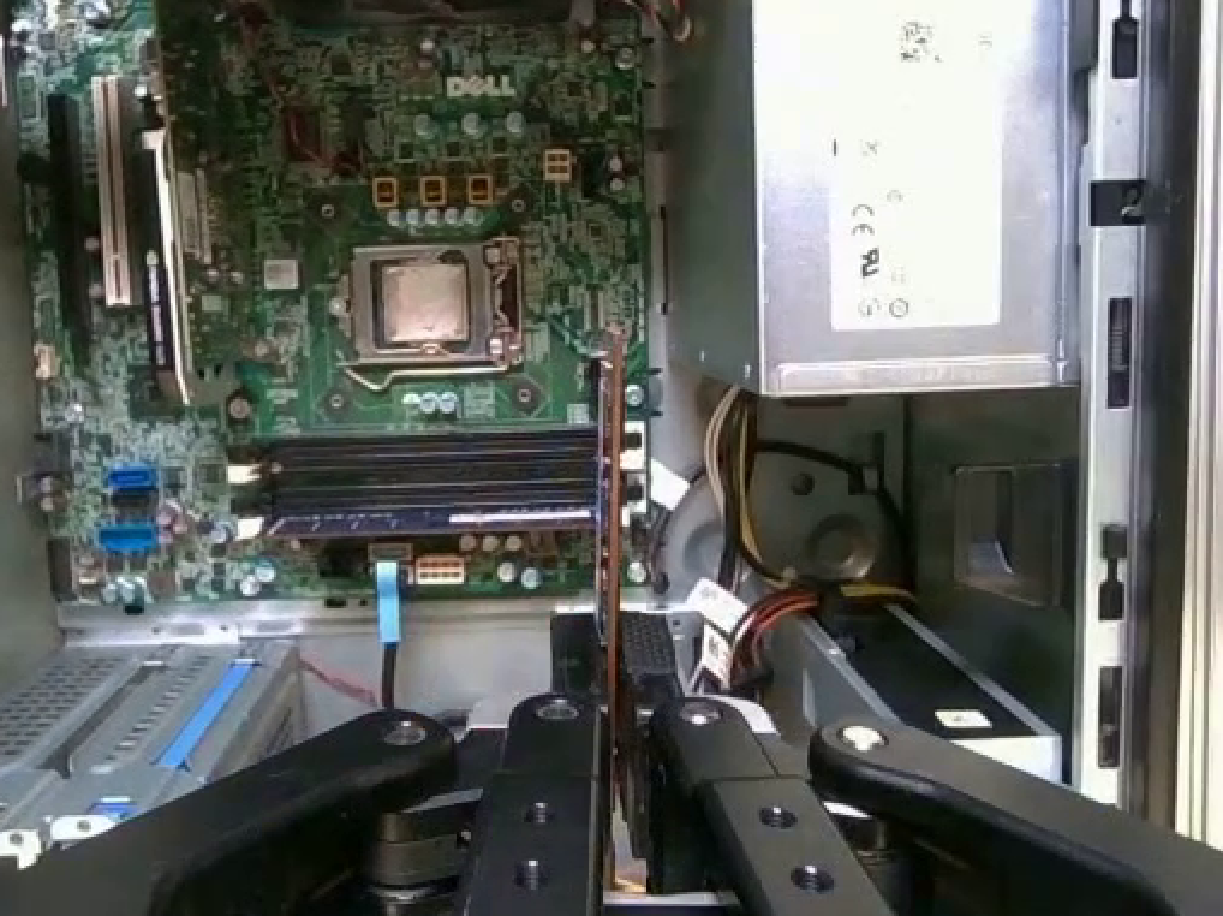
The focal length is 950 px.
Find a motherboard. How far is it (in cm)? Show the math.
Position in the image: (342, 258)
Edge pixels: (31, 275), (648, 258)
Apparent size = sqrt((648 - 31)^2 + (275 - 258)^2) = 617 px
Actual size ≈ 24.5 cm
Distance = focal length * actual size / apparent size = 950 * 24.5 / 617 = 37.7 cm
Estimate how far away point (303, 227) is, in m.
0.374
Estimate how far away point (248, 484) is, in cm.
36.8
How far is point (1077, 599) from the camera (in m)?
0.238
